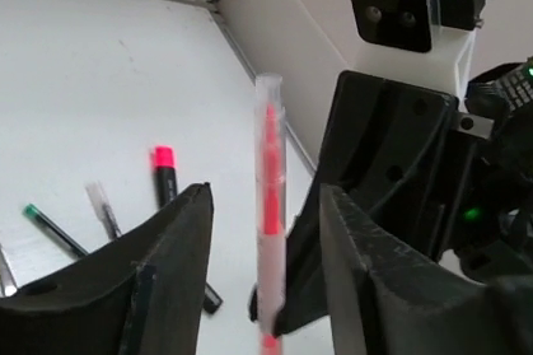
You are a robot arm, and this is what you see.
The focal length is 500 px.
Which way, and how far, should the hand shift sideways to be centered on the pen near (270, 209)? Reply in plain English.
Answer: Seen from the wrist camera, the pen near (270, 209) is offset from the fingertips by 0.1cm to the right.
